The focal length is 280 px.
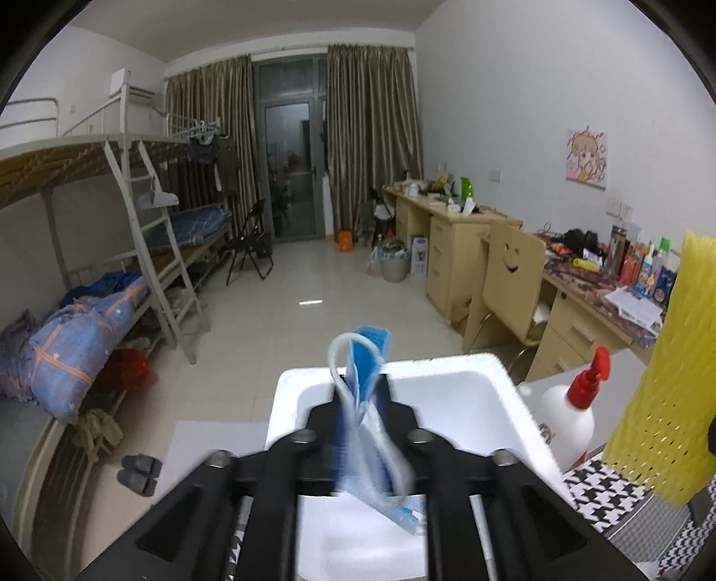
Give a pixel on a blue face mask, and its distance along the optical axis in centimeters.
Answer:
(364, 357), 10.9 centimeters

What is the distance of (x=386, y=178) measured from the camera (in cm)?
323.5

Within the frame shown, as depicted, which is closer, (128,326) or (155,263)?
(128,326)

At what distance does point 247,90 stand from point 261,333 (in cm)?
299.6

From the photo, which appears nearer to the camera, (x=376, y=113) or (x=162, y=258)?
(x=162, y=258)

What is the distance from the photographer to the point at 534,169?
4.312ft

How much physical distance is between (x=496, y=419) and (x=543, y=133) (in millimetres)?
1811

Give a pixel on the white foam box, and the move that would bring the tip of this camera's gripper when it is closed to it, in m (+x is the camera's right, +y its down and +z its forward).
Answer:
[470,371], offset (0.086, 0.012, 0.070)

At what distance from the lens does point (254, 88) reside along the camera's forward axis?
8.003ft

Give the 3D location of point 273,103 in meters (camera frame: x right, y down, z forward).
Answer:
(-1.104, -2.658, 2.664)

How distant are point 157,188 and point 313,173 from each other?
2332 mm

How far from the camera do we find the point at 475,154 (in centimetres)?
196.3

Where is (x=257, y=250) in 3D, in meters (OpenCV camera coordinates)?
(-1.163, -0.697, 2.934)

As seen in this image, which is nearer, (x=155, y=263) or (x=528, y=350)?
(x=528, y=350)

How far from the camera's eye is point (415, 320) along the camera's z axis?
1.93 m

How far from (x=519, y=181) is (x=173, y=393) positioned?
257.3 cm

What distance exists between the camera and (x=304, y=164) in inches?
124.32

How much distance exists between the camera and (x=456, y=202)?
1759 millimetres

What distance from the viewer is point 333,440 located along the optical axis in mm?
77
